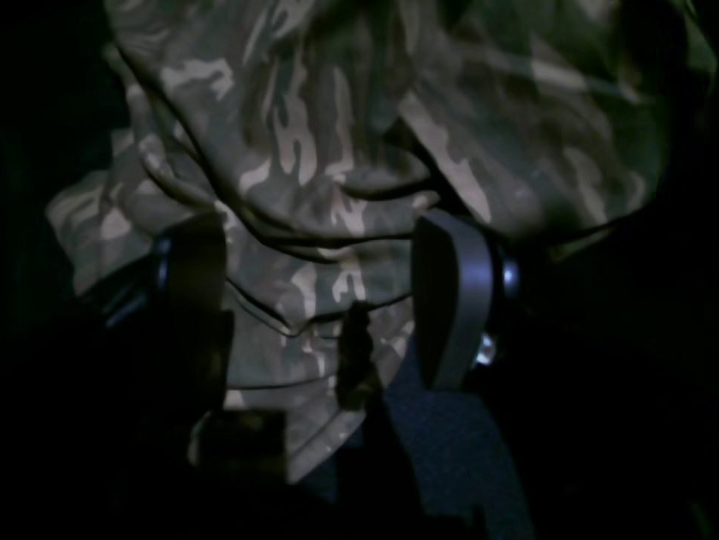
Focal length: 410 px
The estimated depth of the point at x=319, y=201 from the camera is 19.8 centimeters.
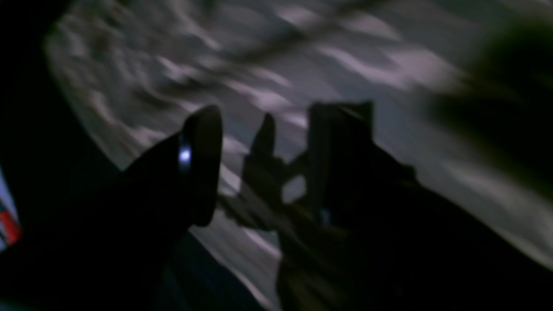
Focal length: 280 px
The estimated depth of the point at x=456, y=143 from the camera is 14.3 centimeters.
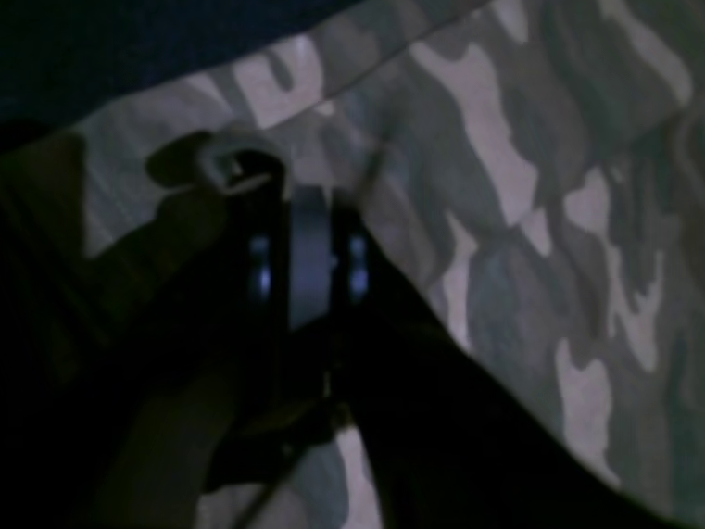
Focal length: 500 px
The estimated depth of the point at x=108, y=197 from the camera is 12.4 centimeters.
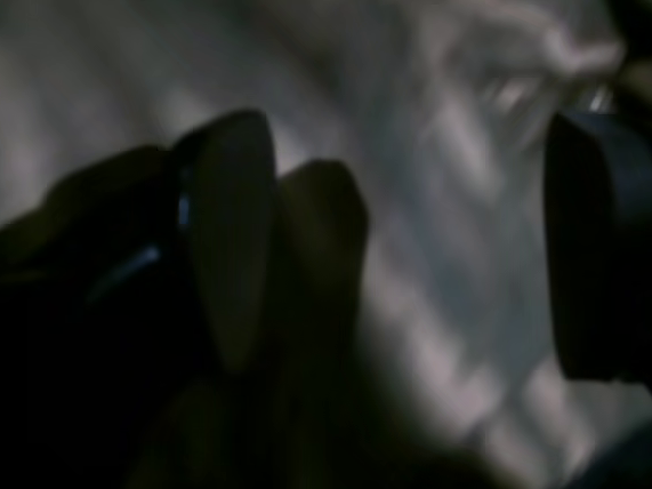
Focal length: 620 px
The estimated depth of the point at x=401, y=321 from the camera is 17.4 centimeters.
